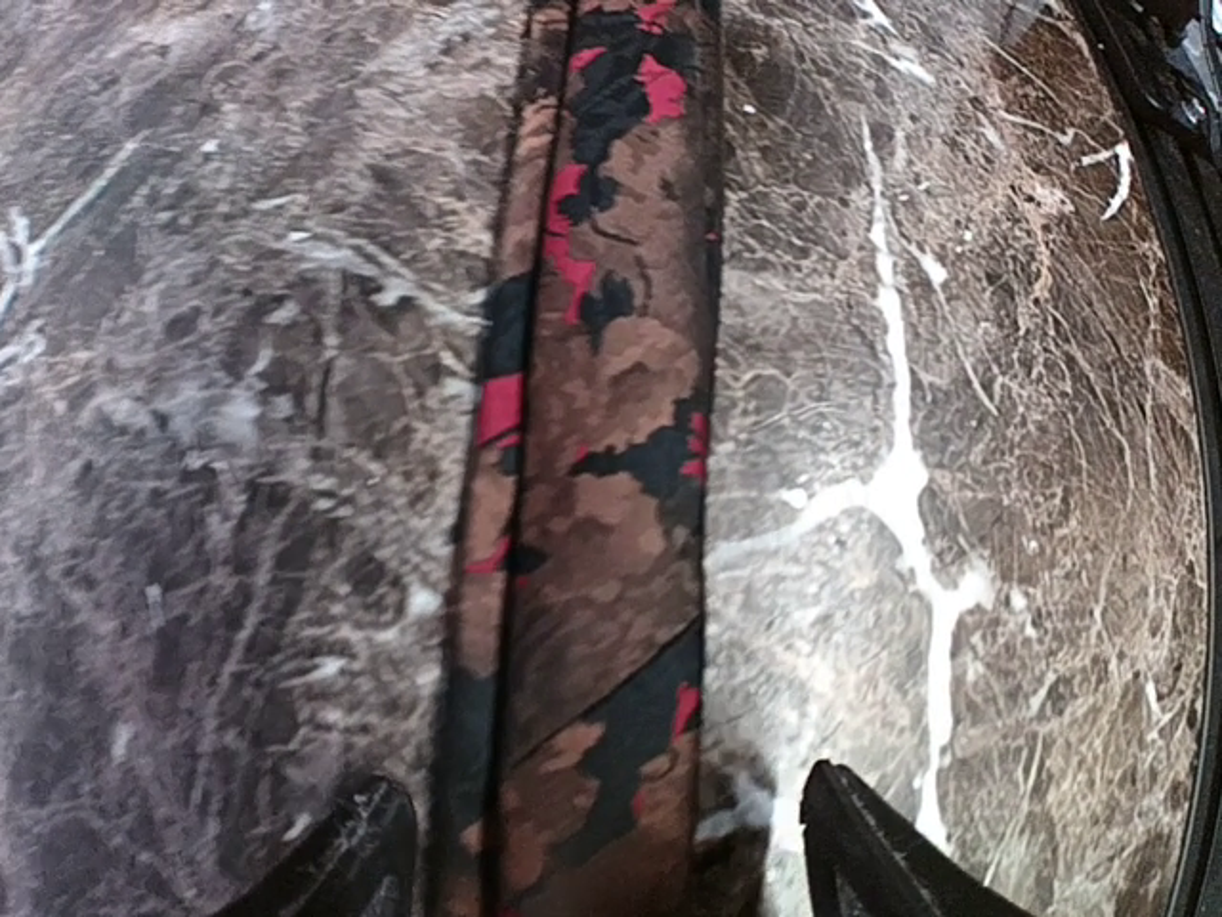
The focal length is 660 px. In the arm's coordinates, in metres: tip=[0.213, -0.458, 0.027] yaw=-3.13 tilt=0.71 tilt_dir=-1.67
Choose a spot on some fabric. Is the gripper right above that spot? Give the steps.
Fabric: at (569, 749)
Where the gripper would land: (604, 795)
Gap right in the image: about -0.006 m
Gap up in the image: about 0.008 m
Image right, in the arm's axes = (cos(yaw), sin(yaw)) = (cos(-3.13), sin(-3.13)) = (-1.000, -0.012)
Image up, in the arm's axes = (-sin(yaw), cos(yaw)) = (0.012, -1.000)
Move = gap right * image right + gap up * image up = -0.006 * (-1.000, -0.012) + 0.008 * (0.012, -1.000) = (0.006, -0.008) m
Target = tip + move = (0.213, -0.458) + (0.006, -0.008) = (0.219, -0.466) m
Length of the move = sqrt(0.006^2 + (-0.008)^2) = 0.010 m
Lined up (within 0.02 m)? 0.010 < 0.02, so yes
